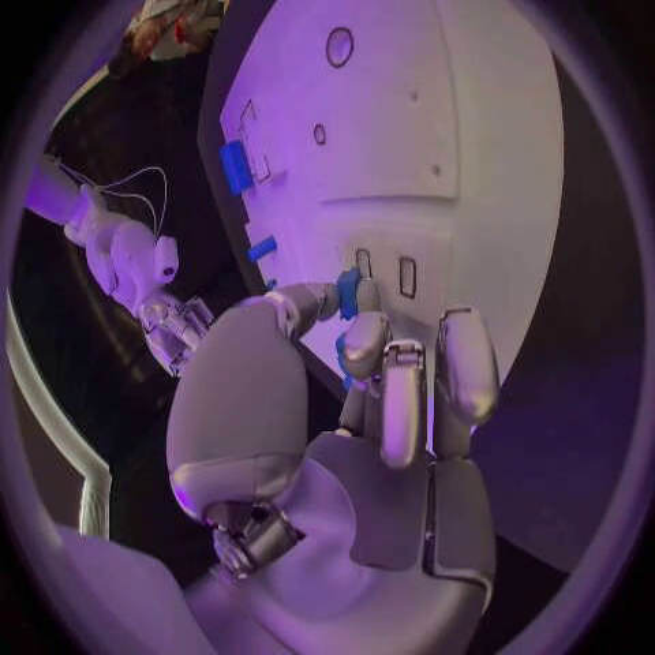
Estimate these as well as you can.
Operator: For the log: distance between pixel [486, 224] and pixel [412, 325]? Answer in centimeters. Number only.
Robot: 8.0
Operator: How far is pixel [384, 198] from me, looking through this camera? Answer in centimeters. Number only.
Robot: 10.4
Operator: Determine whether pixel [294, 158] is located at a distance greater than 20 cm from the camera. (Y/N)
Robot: N
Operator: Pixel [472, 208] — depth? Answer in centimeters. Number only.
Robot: 7.0
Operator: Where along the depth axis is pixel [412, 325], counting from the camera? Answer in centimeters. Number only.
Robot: 13.5
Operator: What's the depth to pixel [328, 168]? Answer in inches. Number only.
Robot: 4.6
